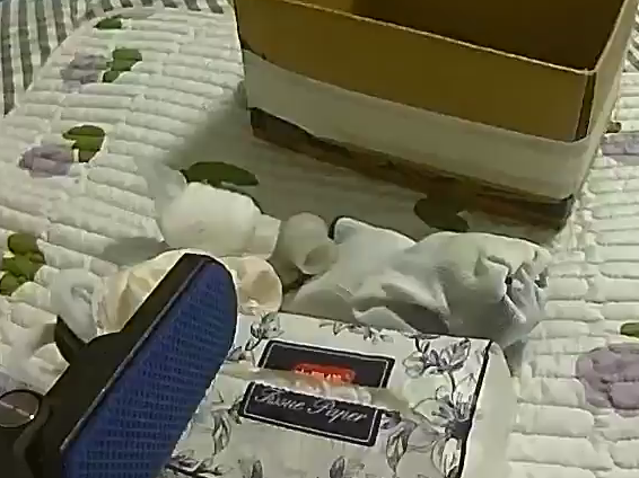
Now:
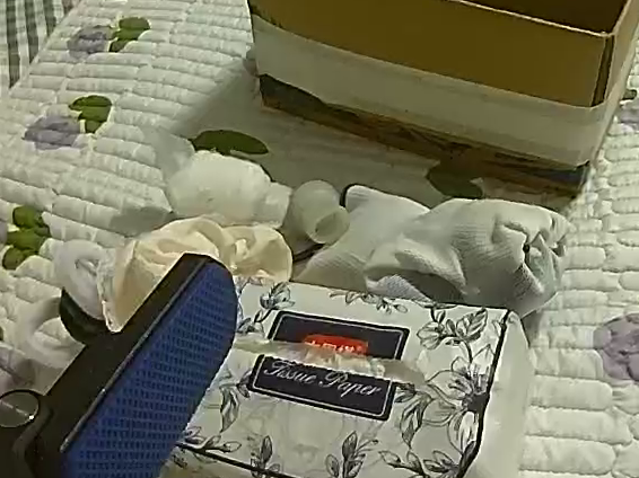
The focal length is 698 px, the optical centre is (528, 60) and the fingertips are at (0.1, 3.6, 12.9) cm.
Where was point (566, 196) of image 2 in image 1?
[551, 228]
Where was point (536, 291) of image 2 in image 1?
[519, 321]
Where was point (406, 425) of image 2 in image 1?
[391, 450]
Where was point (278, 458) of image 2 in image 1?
out of view
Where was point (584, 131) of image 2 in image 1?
[568, 164]
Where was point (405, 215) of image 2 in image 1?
[392, 248]
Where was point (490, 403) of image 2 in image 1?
[473, 429]
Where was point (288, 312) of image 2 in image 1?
[277, 342]
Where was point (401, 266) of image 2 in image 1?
[387, 297]
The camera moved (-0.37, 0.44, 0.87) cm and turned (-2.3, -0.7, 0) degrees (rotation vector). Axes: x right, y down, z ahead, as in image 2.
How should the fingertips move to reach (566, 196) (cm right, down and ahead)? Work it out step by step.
Match in image 1: (551, 228)
Lens distortion: small
Without the rotation = (551, 228) rotated by (2.3, 0.7, 0) degrees = (559, 199)
Shift in x = 559 - 566 = -7 px, too small to triangulate
Depth by eye ≈ 39.3 cm
Right of the camera = (x - centre x) · depth / focal length = (566 - 528) · 39.3 / 698 = 2.1 cm
Down from the camera = (y - centre y) · depth / focal length = (196 - 60) · 39.3 / 698 = 7.7 cm
From the fingertips = (right, down, depth) - fingertips = (2.1, 7.7, 39.3) - (0.1, 3.6, 12.9) = (2.0, 4.1, 26.4) cm
Between the fingers? no
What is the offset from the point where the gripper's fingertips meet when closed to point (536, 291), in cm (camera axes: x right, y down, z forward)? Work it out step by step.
Match in image 1: (519, 321)
Lens distortion: too large to triangulate
Depth by eye ≈ 26.7 cm
Right of the camera ≈ 0.3 cm
Down from the camera ≈ 9.2 cm
From the fingertips = (right, down, depth) - fingertips = (0.3, 9.2, 26.7) - (0.1, 3.6, 12.9) = (0.2, 5.6, 13.8) cm
Between the fingers? no
